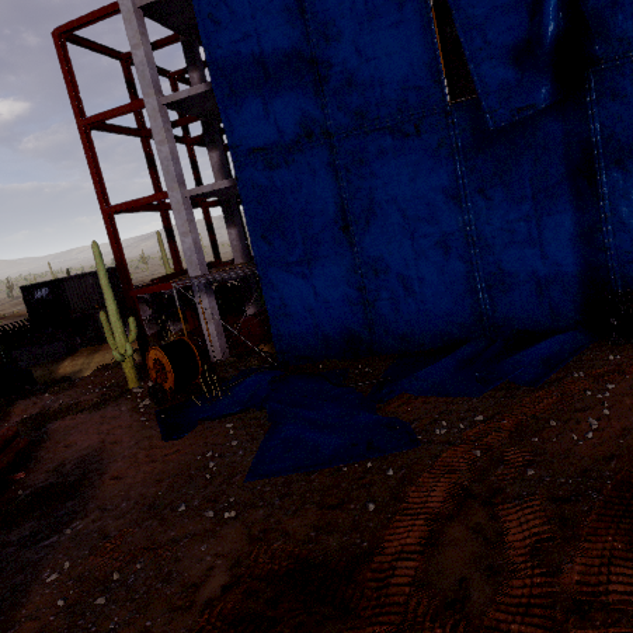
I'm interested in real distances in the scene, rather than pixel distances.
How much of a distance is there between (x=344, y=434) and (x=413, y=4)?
1297 centimetres

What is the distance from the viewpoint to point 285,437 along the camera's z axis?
39.2 feet

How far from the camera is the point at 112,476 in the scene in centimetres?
1248

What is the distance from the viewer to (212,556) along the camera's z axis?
846 centimetres

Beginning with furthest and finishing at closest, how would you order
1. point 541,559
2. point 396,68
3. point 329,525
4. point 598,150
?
1. point 396,68
2. point 598,150
3. point 329,525
4. point 541,559

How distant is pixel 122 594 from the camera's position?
26.9ft

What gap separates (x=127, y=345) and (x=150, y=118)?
380 inches

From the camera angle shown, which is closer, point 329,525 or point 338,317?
point 329,525

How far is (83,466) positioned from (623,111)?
18.5 metres

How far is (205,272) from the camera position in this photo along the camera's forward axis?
20.7 metres

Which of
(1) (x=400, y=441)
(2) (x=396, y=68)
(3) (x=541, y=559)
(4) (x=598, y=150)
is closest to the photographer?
(3) (x=541, y=559)

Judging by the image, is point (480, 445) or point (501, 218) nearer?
point (480, 445)

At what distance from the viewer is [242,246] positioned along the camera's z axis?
23.9m

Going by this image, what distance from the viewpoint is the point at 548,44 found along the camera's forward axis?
11699mm

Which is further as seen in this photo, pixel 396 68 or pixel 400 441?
pixel 396 68

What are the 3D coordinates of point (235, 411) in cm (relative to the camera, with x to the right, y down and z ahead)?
(-242, 283, 1434)

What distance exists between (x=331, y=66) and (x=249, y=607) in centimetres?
1465

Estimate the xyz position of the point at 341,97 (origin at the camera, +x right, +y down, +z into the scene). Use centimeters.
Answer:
(88, -746, 1454)

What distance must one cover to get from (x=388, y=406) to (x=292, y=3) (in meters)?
13.4

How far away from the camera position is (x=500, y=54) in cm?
1231

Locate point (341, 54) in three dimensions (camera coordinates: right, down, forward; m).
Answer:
(0.86, -8.78, 14.16)

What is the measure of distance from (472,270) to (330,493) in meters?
8.87

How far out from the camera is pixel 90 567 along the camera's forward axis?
29.9ft
